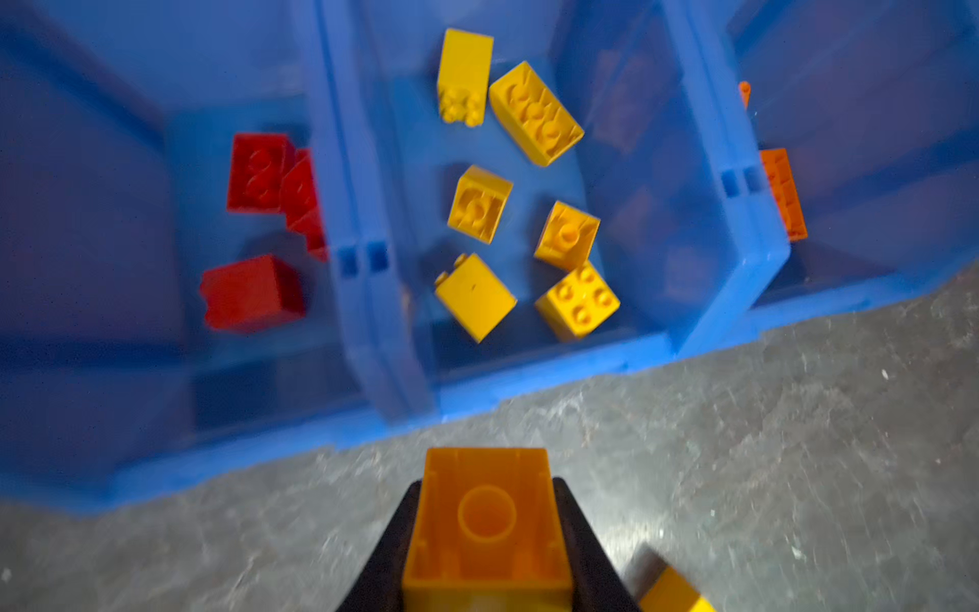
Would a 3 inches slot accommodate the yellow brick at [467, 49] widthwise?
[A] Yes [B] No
A
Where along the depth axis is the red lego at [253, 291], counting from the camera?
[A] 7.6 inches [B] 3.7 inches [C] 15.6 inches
A
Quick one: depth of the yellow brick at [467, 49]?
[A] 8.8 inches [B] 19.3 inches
A
